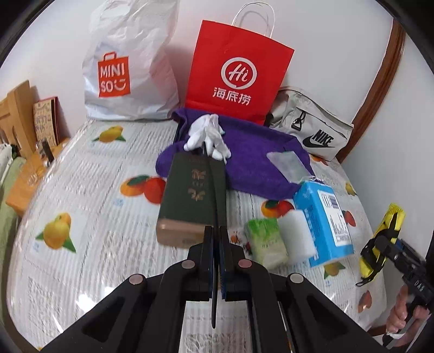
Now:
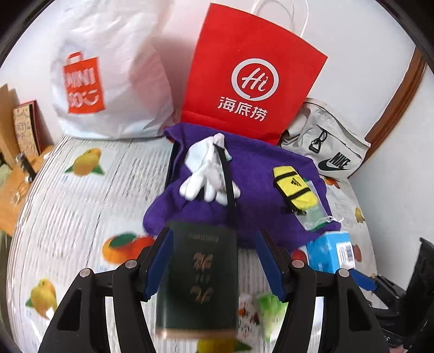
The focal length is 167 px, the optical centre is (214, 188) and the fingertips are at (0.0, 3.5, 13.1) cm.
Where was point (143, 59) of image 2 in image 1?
[158, 60]
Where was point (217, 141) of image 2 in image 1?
[212, 117]
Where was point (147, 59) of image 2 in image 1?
[161, 59]
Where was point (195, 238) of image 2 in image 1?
[193, 161]
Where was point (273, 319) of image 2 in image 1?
[263, 244]
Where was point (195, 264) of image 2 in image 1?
[193, 175]
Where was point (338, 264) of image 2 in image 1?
[321, 206]
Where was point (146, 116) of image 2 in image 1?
[159, 102]
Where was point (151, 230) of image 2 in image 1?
[162, 169]
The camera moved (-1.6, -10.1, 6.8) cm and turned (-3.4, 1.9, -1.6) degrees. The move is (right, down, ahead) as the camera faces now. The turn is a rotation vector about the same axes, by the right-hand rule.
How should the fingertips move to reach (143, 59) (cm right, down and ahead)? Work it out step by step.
Same point in image 1: (158, 60)
Lens distortion: too large to triangulate
Estimated depth ≈ 16.0 cm
Right of the camera ≈ -9.6 cm
Down from the camera ≈ -17.4 cm
Offset = (right, down, depth) − fingertips = (-9.6, -17.4, 16.0) − (0.0, 3.5, 13.1) = (-9.6, -20.9, 2.9) cm
Between the fingers? no
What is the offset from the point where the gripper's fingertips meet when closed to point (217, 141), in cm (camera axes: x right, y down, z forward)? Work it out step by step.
Same point in image 1: (212, 117)
Lens distortion: too large to triangulate
Estimated depth ≈ 27.1 cm
Right of the camera ≈ 0.6 cm
Down from the camera ≈ -7.9 cm
Offset = (right, down, depth) − fingertips = (0.6, -7.9, 27.1) − (0.0, 3.5, 13.1) = (0.6, -11.4, 14.0) cm
Between the fingers? no
